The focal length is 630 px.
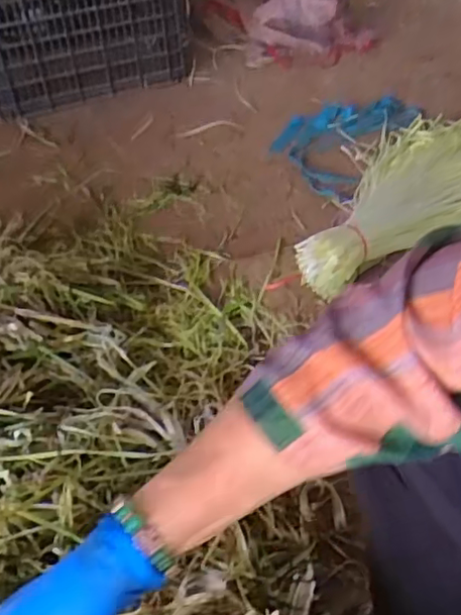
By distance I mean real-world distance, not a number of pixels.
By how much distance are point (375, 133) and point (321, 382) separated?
1185 mm

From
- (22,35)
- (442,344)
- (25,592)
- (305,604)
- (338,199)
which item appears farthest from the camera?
(22,35)

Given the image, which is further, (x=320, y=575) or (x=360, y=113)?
(x=360, y=113)

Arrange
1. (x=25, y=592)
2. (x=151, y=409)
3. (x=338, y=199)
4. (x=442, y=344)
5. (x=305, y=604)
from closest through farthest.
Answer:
(x=442, y=344) → (x=25, y=592) → (x=305, y=604) → (x=151, y=409) → (x=338, y=199)

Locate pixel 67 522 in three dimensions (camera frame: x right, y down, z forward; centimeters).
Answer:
(-18.5, 24.3, 71.4)

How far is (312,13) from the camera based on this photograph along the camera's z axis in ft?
5.585

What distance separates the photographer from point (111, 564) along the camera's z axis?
0.351 m

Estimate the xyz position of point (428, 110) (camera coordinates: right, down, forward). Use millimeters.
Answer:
(483, -480, 1548)

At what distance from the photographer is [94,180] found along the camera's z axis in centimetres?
133.4

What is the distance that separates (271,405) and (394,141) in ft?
3.626

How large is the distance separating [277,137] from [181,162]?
23.7cm

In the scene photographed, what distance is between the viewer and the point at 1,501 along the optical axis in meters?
0.739

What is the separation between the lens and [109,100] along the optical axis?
1.566 m

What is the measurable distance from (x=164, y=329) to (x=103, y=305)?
105 millimetres

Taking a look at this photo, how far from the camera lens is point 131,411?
2.796 feet

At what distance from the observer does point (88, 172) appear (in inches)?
53.19

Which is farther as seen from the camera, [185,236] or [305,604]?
[185,236]

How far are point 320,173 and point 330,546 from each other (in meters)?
0.830

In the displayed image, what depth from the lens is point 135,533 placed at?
35.2 centimetres

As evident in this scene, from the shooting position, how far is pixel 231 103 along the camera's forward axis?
153.4 centimetres

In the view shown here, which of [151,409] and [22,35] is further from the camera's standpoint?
[22,35]

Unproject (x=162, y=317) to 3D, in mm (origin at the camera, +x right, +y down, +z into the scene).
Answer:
(-111, 17, 1050)
